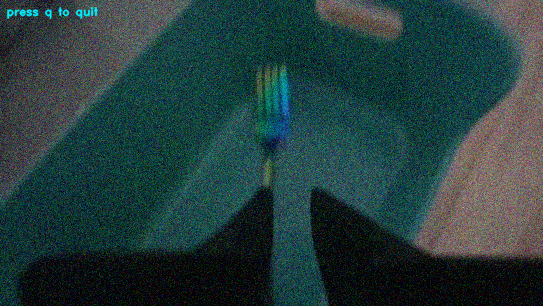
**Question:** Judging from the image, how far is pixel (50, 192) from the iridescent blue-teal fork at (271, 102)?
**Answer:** Close to 12 centimetres.

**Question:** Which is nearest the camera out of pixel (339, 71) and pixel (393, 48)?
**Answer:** Pixel (393, 48) is closer to the camera.

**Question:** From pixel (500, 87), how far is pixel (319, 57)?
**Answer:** ~10 centimetres

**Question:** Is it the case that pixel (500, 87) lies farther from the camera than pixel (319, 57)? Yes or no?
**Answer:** No

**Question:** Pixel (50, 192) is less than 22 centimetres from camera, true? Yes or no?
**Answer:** Yes

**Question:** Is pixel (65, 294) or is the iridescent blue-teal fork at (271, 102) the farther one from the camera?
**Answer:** Looks like the iridescent blue-teal fork at (271, 102).

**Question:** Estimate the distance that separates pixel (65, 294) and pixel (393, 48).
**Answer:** My estimate is 15 centimetres.

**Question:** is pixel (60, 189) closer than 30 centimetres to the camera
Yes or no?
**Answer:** Yes

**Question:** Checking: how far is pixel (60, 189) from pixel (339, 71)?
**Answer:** The distance is about 16 centimetres.

